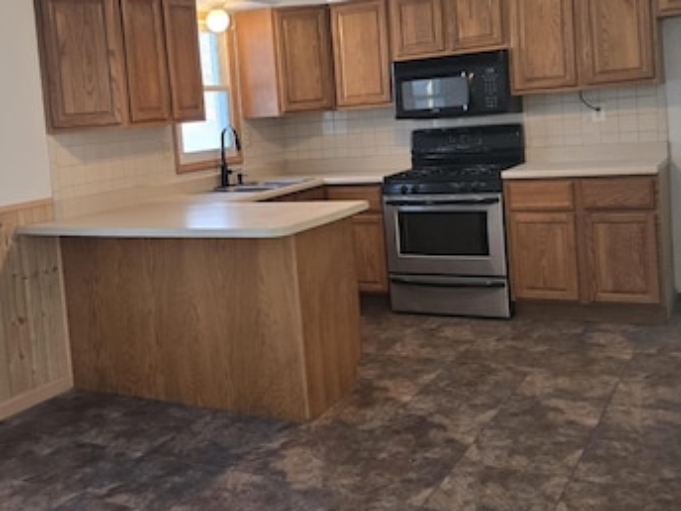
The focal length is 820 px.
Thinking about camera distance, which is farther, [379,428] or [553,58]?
[553,58]

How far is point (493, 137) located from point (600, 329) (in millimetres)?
1459

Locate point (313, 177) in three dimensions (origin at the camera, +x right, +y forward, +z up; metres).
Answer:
(-0.19, 5.80, 0.55)

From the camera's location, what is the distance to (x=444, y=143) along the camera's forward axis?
18.9ft

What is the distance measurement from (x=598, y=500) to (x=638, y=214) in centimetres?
228

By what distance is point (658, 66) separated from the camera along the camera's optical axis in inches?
193

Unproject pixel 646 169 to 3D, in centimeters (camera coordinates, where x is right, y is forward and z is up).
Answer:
(165, 472, 48)

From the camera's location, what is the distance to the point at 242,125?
19.4ft

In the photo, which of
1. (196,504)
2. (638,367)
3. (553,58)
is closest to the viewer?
(196,504)

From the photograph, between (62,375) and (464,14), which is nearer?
(62,375)

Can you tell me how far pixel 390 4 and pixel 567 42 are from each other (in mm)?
1169

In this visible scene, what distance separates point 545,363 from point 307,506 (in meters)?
1.84

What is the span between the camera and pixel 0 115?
3750 mm

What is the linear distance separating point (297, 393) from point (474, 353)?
4.09 feet

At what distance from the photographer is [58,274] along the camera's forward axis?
4.16 meters

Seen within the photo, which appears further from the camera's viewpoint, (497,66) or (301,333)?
(497,66)

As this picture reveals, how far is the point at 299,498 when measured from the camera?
298 centimetres

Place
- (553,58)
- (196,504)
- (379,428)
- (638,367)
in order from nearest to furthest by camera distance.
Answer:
(196,504) → (379,428) → (638,367) → (553,58)

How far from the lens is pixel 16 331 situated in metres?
3.95

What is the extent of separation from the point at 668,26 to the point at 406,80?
1574 mm

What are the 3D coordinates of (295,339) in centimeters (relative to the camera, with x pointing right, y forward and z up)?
(-20, 362, -36)

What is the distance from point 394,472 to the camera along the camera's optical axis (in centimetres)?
317

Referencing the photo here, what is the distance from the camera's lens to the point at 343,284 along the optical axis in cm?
399
